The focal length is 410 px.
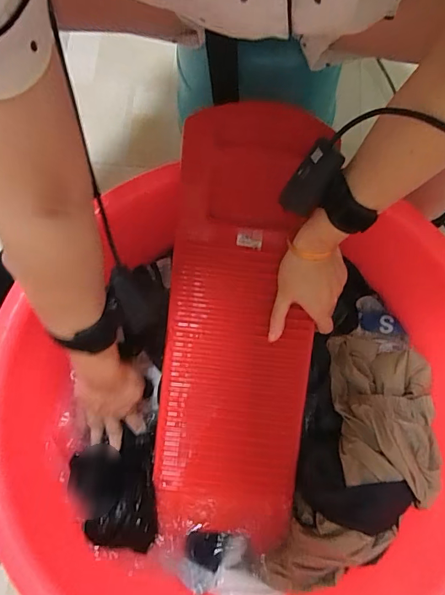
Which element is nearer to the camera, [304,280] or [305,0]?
[305,0]

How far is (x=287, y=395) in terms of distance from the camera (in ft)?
1.733

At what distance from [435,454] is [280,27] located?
484mm

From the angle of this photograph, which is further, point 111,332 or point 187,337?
point 187,337

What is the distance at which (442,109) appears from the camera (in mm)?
301

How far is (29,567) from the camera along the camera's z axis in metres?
0.407

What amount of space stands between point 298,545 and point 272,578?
54 mm

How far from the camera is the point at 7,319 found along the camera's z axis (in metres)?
0.488

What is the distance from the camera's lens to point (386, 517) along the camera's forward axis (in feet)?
1.556

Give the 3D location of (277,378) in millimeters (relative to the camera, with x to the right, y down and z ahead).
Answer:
(73, 107, 531)

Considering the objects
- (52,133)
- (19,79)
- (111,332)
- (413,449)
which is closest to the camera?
(19,79)

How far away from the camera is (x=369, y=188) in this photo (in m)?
0.373

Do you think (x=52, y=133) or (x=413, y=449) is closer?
(x=52, y=133)

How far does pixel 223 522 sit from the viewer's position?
51.9 cm

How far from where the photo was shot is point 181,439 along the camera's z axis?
0.541m

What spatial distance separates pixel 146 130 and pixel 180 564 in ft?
2.359

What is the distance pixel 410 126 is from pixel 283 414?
1.188ft

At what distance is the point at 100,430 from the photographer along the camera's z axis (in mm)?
575

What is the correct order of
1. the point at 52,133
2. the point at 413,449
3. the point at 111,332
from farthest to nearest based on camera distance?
1. the point at 413,449
2. the point at 111,332
3. the point at 52,133

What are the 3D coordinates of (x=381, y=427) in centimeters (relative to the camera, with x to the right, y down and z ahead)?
(20.2, 16.5, 50.3)

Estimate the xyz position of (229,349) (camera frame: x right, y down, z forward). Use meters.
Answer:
(0.010, 0.071, 0.540)

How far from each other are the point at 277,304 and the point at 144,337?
22.0 centimetres

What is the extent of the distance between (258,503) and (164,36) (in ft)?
1.928
